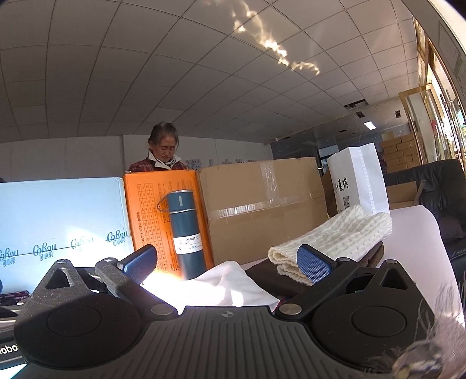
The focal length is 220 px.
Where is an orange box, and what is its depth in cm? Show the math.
Pixel: (144, 188)
Endpoints: (159, 171), (177, 276)
Apparent size = √((177 - 159)² + (276 - 171)²) = 107 px
Actual size ≈ 26.6 cm
Distance = focal length · actual size / apparent size = 220 · 26.6 / 107 = 54.7 cm
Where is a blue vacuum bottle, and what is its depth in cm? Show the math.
Pixel: (182, 208)
Endpoints: (173, 236), (199, 232)
Apparent size = √((199 - 173)² + (236 - 232)²) = 26 px
Actual size ≈ 6.1 cm
Distance = focal length · actual size / apparent size = 220 · 6.1 / 26 = 51.6 cm
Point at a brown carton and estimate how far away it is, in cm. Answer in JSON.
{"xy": [259, 205], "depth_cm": 59.8}
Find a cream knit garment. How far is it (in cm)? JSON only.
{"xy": [366, 229], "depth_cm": 31.1}
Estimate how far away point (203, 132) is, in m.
4.526
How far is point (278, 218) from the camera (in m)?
0.613
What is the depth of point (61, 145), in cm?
303.0
